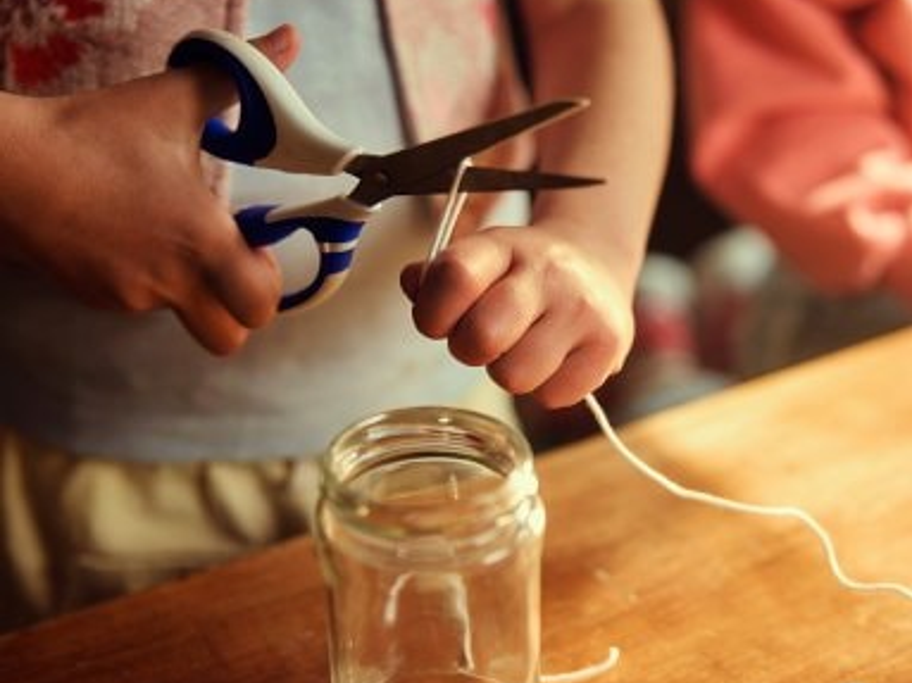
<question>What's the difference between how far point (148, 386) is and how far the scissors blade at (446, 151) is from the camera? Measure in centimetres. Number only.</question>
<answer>16.1</answer>
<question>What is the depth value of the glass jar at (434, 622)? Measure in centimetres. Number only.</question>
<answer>79.5</answer>
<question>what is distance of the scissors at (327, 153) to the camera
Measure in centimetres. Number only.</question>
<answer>75.1</answer>
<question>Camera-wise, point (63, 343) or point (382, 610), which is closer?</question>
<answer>point (382, 610)</answer>
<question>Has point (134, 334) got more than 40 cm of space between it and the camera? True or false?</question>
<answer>true</answer>
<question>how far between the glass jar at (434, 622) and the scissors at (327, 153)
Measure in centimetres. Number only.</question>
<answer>17.4</answer>
